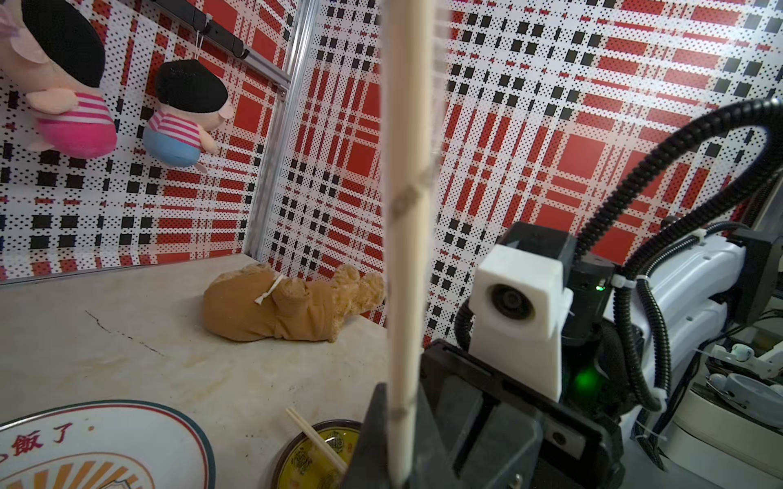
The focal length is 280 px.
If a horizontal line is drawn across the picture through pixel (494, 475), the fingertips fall above it.
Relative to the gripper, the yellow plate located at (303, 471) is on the left.
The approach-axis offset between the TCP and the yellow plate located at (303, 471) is 9.3 centimeters.
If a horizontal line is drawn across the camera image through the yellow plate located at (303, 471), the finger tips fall above it.
